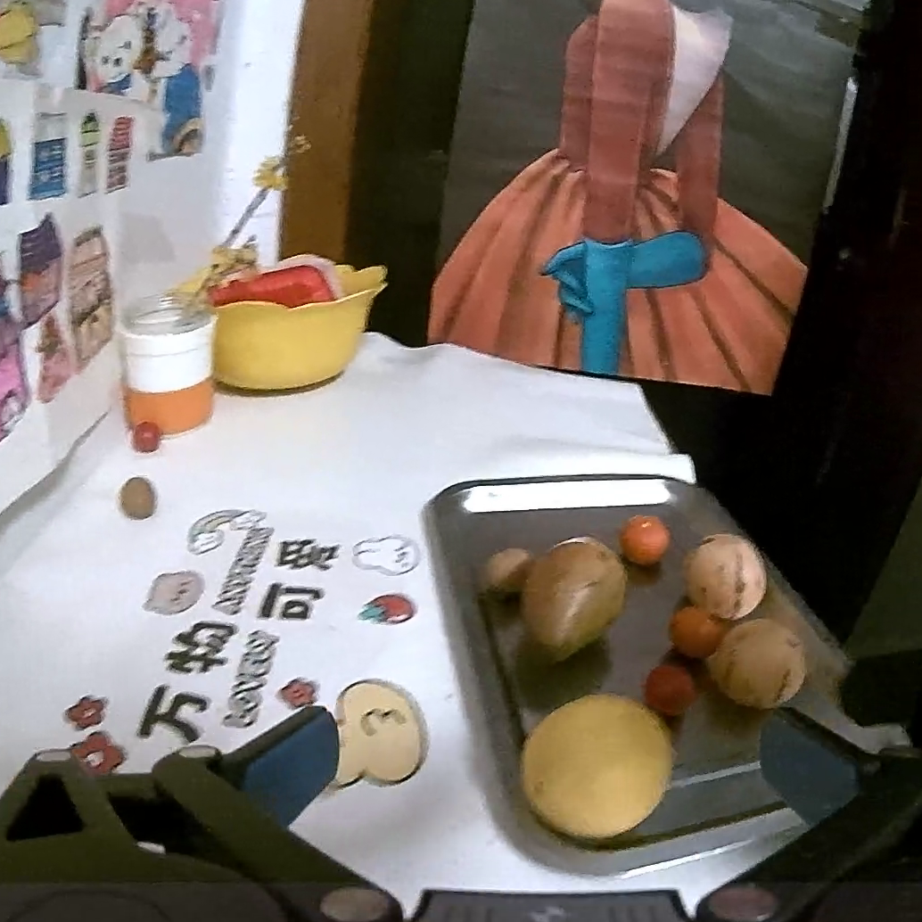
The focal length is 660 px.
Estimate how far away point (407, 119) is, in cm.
77.4
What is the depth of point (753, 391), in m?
1.109
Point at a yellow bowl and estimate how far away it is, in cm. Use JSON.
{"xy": [294, 336], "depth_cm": 53.3}
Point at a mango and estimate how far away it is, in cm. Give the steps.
Position in the image: (572, 596)
Edges: (523, 624), (624, 565)
Apparent span = sqrt((624 - 523)**2 + (624 - 565)**2) = 117 px
Physical span ~ 6.2 cm
Distance = focal length * physical span / apparent span = 660 * 6.2 / 117 = 35.0 cm
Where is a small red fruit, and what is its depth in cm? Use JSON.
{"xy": [143, 438], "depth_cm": 45.6}
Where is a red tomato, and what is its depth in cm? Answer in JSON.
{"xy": [670, 689], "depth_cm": 31.6}
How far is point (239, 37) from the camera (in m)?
0.499
